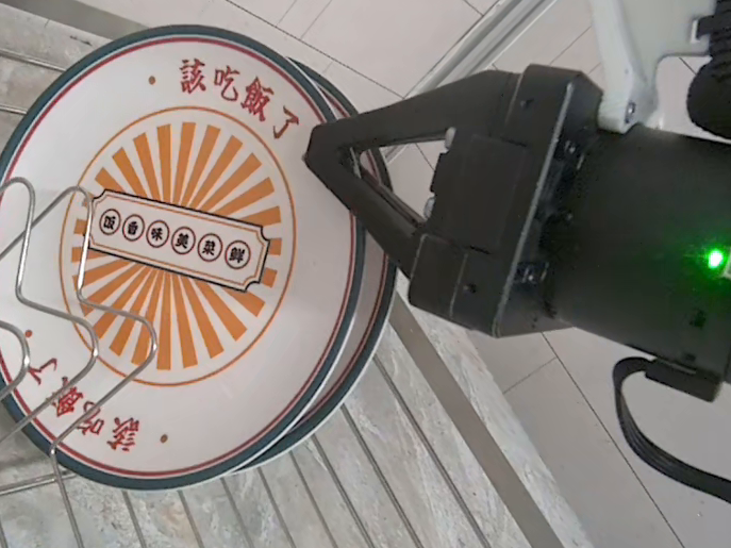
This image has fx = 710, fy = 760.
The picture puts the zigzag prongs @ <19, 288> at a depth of thirty centimetres.
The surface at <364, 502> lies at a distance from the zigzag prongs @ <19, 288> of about twenty-six centimetres.
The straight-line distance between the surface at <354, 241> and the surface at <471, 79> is seven centimetres.
